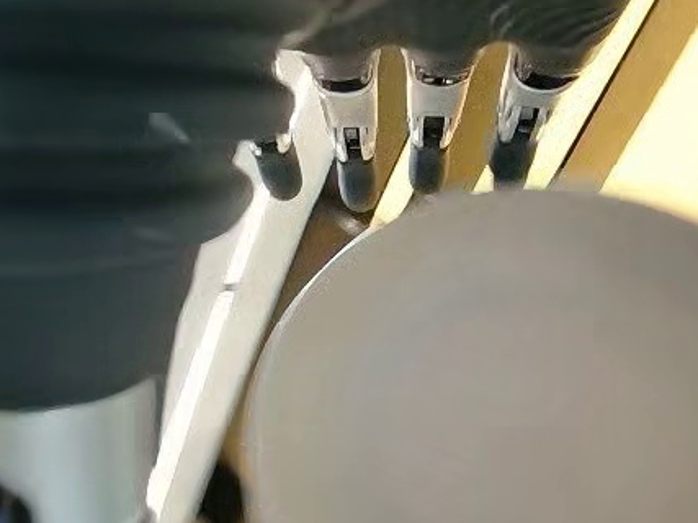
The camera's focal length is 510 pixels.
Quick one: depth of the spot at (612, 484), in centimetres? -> About 16.4 centimetres from the camera.
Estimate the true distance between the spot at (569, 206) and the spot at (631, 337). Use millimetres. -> About 51 millimetres apart.
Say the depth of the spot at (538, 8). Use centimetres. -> Looks like 8.4 centimetres.
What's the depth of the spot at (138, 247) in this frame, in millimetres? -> I'd estimate 57 millimetres.
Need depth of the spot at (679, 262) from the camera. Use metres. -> I'd say 0.141 metres.
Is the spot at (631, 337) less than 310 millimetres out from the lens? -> Yep
